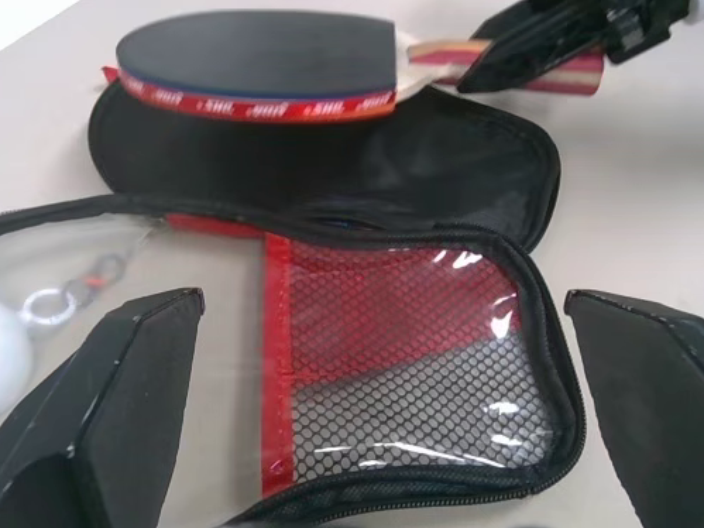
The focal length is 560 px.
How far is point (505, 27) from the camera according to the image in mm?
272

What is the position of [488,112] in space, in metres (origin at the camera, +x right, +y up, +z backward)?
(0.078, 0.087, -0.316)

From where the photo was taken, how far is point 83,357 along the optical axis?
69mm

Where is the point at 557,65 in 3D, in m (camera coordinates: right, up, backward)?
(0.101, 0.098, -0.272)

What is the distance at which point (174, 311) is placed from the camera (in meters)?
0.090

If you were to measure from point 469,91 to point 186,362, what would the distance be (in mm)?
234

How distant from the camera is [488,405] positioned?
20.4cm

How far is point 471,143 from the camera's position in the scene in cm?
30.5

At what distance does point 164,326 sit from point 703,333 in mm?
77

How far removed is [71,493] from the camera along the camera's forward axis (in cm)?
5.9

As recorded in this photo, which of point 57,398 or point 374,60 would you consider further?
point 374,60

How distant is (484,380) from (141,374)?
0.162 meters

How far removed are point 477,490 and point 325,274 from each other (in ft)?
0.335

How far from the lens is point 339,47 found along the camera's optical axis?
0.284 meters

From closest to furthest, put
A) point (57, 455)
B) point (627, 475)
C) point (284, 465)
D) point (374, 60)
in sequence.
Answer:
point (57, 455) → point (627, 475) → point (284, 465) → point (374, 60)

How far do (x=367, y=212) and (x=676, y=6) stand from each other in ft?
0.547

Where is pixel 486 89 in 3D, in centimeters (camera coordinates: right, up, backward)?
(6.8, 8.9, -28.2)

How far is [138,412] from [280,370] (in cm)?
13.5

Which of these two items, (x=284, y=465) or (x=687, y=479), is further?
(x=284, y=465)

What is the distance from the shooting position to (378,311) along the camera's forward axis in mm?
225

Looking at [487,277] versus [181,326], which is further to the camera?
[487,277]

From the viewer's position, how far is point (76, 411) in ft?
0.202

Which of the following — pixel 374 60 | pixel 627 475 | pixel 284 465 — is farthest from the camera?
pixel 374 60
